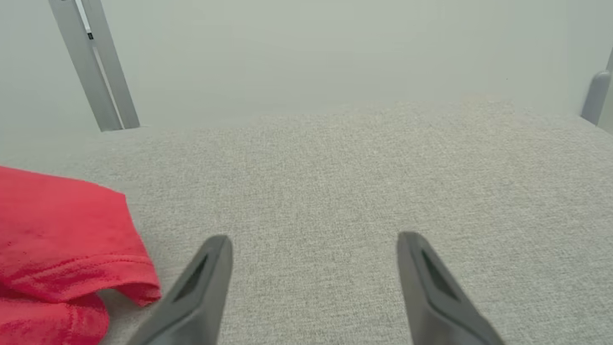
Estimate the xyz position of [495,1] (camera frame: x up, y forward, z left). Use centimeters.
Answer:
(30.9, 78.7, -34.4)

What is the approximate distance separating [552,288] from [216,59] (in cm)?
67.1

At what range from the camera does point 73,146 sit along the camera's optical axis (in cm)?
42.2

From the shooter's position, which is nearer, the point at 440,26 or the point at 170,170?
the point at 170,170

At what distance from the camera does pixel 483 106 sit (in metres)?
0.450

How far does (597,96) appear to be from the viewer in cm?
89.3

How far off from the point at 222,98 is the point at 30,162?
44.1cm

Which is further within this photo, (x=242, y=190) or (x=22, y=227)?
(x=242, y=190)

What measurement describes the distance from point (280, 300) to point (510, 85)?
2.638 feet

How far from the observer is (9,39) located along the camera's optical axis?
703 millimetres

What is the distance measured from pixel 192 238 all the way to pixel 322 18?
1.929ft

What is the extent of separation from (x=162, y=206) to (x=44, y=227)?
10.5 centimetres

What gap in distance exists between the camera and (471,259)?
0.245m

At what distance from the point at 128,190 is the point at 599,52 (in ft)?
3.107

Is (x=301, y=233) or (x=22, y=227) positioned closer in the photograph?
(x=22, y=227)

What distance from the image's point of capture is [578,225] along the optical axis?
0.880 feet

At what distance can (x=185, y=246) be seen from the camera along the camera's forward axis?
0.264 metres

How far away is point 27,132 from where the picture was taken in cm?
77.9

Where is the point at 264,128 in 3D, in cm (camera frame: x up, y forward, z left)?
(4.3, 42.5, 4.1)

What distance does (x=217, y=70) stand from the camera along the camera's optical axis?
775 mm

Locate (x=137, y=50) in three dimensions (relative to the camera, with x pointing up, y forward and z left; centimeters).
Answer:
(21.1, 74.2, 29.4)

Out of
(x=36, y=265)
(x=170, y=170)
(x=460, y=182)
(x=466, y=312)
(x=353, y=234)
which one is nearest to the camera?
(x=466, y=312)

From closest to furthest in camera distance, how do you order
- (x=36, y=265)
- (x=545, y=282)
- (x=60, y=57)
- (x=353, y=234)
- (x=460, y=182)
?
1. (x=36, y=265)
2. (x=545, y=282)
3. (x=353, y=234)
4. (x=460, y=182)
5. (x=60, y=57)
